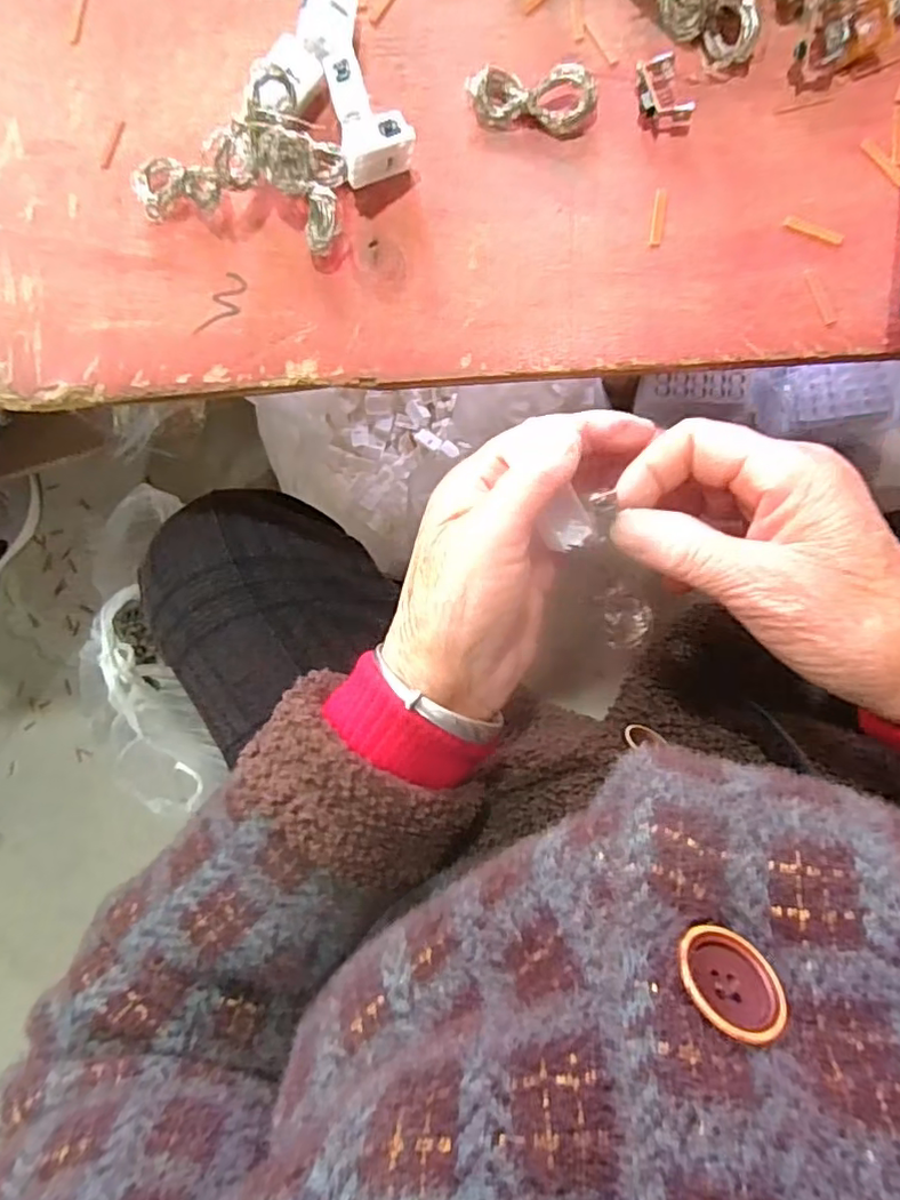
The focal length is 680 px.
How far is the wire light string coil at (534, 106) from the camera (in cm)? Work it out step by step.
Edges: (470, 105), (597, 100)
Physical span ≈ 5.0 cm
Span in pixels = √((597 − 470)² + (105 − 100)²) = 127 px
Distance from the camera = focal length × physical span / span in pixels = 680 × 5.0 / 127 = 26.8 cm
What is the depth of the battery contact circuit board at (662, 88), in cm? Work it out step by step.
Edges: (665, 52), (665, 133)
Physical span ≈ 3.1 cm
Span in pixels = 133 − 52 = 81 px
Distance from the camera = focal length × physical span / span in pixels = 680 × 3.1 / 81 = 26.0 cm
